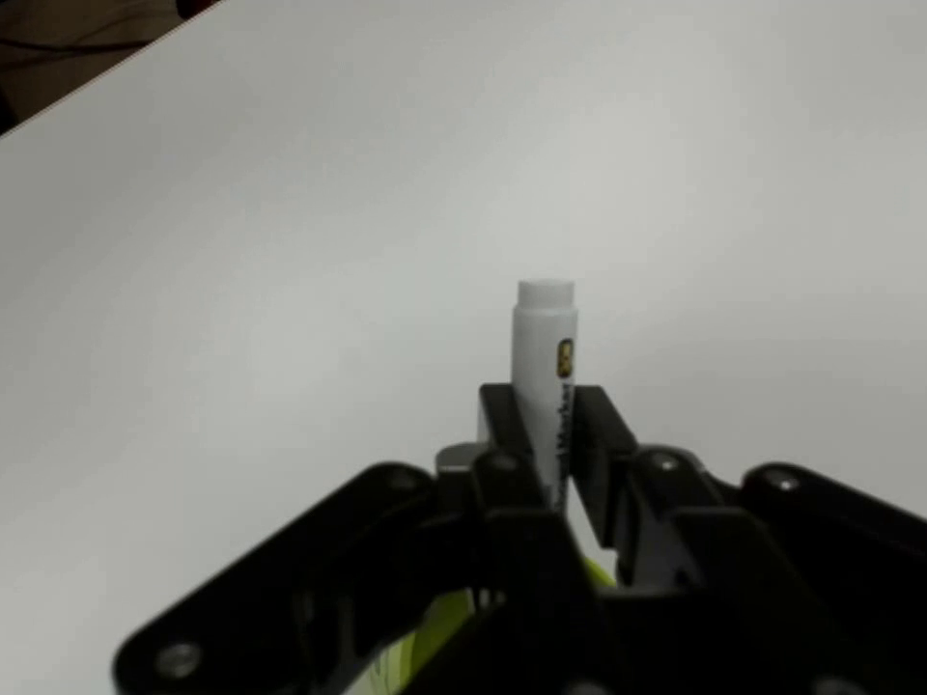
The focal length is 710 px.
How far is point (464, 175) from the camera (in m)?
0.396
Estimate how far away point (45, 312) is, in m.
0.326
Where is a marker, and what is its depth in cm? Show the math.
Location: (546, 315)
Endpoints: (515, 392), (572, 395)
Size in pixels = sqrt((572 - 515)^2 + (395 - 392)^2) = 57 px
Physical size ≈ 1.3 cm
Depth = focal length * physical size / size in pixels = 710 * 1.3 / 57 = 16.2 cm
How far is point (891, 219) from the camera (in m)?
0.454
